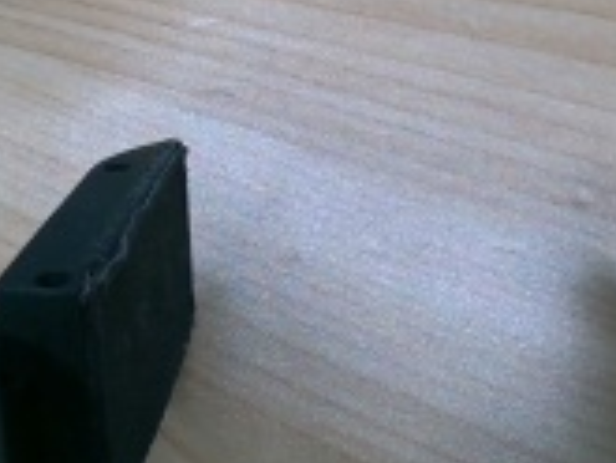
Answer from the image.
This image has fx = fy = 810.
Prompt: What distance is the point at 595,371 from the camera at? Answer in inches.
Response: 4.0in

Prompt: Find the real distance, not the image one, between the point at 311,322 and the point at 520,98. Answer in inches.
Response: 1.8in

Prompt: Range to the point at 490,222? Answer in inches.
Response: 4.4in

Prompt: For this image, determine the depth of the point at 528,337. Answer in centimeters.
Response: 10.4cm

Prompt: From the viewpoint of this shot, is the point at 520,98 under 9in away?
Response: Yes

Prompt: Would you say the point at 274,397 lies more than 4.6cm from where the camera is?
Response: Yes

